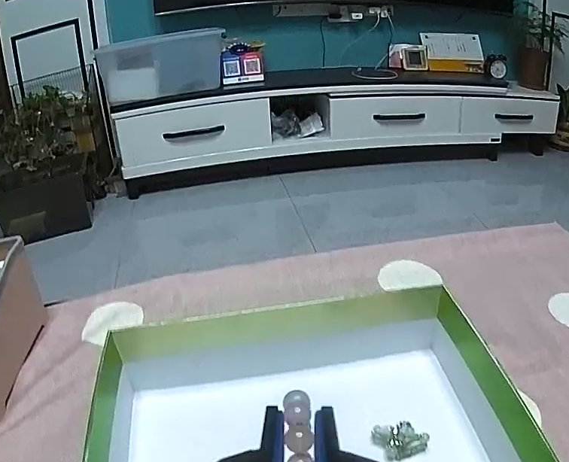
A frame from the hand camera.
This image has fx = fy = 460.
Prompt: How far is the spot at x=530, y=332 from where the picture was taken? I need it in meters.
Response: 0.41 m

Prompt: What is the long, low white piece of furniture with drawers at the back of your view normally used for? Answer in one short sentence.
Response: It is used for storing household items and putting things on top.

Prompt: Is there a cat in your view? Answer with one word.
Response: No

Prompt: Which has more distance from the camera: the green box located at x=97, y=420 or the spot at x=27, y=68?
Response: the spot at x=27, y=68

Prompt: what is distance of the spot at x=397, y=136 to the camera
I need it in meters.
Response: 1.92 m

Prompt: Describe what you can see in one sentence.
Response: A gripper holds a short column of round, pale beads over a shallow green-edged box with a small cluster of greenish pieces in it, on a pink cloth with white spots, with a long white cabinet across a grey tiled floor behind.

